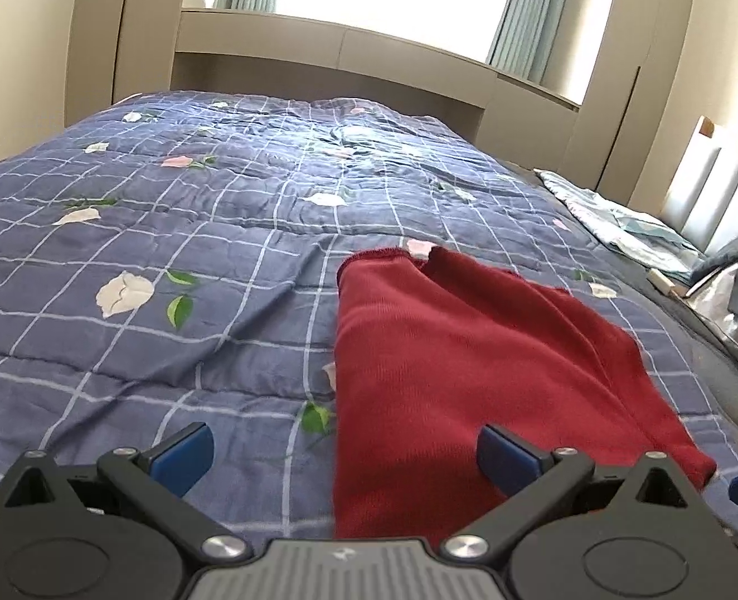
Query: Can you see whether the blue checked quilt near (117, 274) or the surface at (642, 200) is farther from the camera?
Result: The farther one is the surface at (642, 200).
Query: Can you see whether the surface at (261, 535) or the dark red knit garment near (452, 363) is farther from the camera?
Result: The farther one is the dark red knit garment near (452, 363).
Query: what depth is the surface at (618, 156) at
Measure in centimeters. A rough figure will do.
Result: I'd say 181 cm.
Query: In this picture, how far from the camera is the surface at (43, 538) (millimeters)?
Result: Its depth is about 45 mm.
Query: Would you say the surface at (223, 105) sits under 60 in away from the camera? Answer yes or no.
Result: Yes
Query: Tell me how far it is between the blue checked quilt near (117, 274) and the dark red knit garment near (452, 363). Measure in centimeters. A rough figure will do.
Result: Roughly 25 cm in a straight line.
